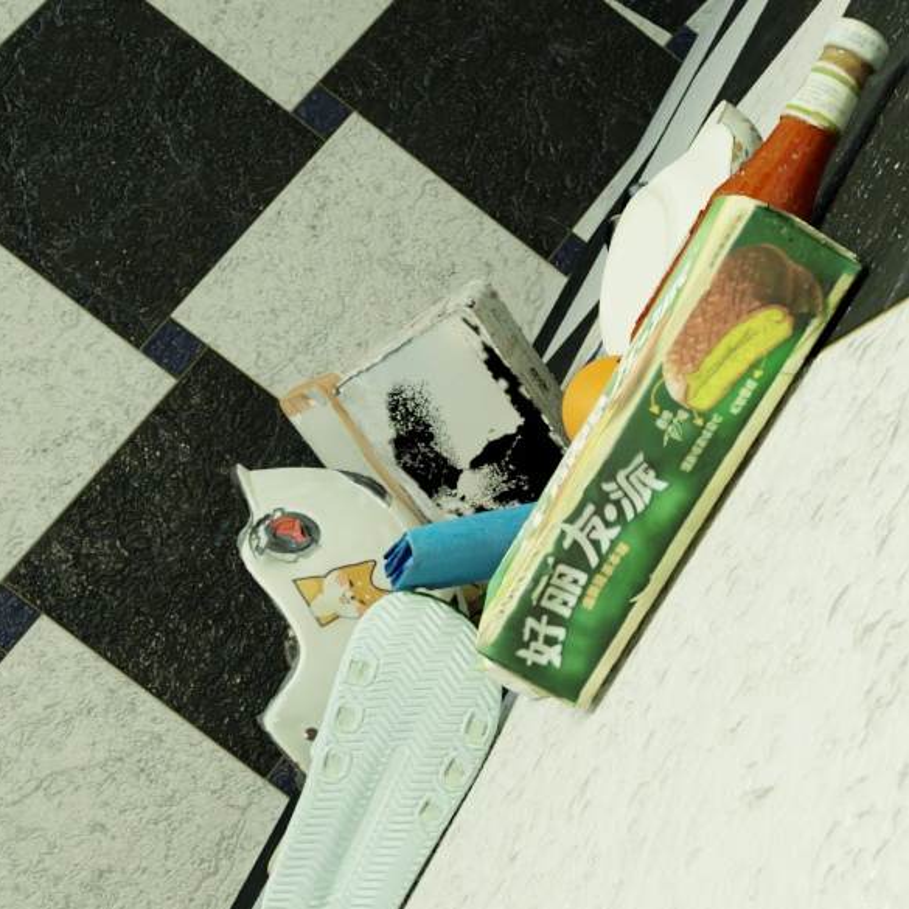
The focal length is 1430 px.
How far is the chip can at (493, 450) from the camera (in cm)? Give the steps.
Opposite edges: (524, 399), (470, 471)
Real span across the line of sight ≈ 8.1 cm
Apparent span = √((524 - 470)² + (471 - 399)²) = 90 px
Depth = focal length × real span / apparent span = 1430 × 8.1 / 90 = 128.7 cm
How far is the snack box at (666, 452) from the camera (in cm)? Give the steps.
Opposite edges: (798, 219), (514, 688)
Real span across the line of sight ≈ 26.1 cm
Apparent span = √((798 - 514)² + (688 - 219)²) = 548 px
Depth = focal length × real span / apparent span = 1430 × 26.1 / 548 = 68.1 cm
